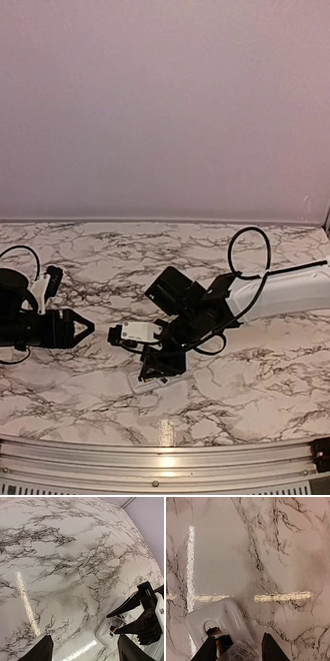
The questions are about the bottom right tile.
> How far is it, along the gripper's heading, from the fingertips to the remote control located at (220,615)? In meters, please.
Roughly 0.016 meters.
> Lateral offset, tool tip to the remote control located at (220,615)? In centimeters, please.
Should be 1.5 centimeters to the left.
